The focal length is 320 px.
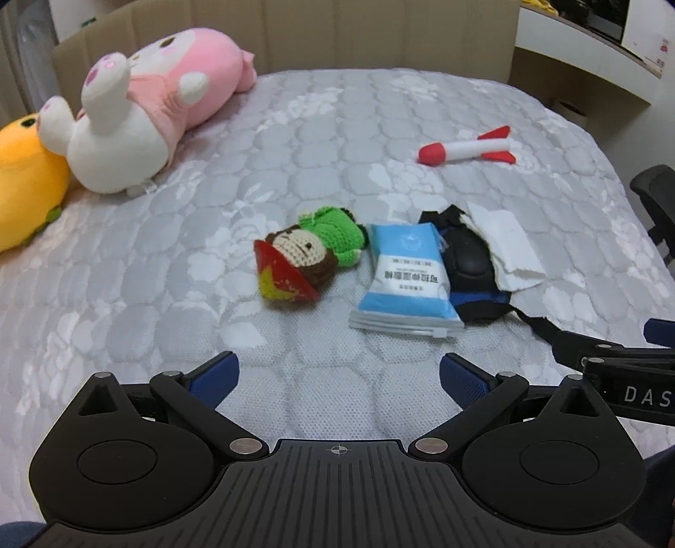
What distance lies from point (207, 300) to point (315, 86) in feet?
1.82

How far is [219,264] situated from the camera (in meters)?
0.32

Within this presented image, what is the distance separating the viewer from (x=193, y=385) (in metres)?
0.10

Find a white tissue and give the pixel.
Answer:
[506, 245]

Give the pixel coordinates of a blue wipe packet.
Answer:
[405,278]

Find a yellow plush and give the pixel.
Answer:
(25, 186)

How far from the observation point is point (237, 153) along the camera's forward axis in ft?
1.47

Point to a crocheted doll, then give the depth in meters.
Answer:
(308, 257), 0.271 meters

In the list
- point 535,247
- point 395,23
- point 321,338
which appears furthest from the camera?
point 395,23

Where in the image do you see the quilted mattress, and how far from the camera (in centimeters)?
(338, 127), 49.5 centimeters

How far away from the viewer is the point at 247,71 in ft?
1.77

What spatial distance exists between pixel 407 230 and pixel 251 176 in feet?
0.81

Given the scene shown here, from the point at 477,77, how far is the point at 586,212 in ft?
1.90

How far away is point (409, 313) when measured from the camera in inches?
10.05

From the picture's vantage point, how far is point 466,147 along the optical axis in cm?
42.4

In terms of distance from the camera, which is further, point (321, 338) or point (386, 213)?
point (386, 213)

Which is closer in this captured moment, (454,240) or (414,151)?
(454,240)

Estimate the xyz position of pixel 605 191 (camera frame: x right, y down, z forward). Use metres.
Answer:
(0.459, -0.156, 0.404)

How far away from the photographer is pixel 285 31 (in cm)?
59.2

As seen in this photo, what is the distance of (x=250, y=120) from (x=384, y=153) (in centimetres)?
26.9

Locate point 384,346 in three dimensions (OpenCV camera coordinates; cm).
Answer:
(3.2, 5.8, 26.4)

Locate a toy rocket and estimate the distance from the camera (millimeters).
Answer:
(468,148), 425 millimeters

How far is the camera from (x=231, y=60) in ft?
1.46
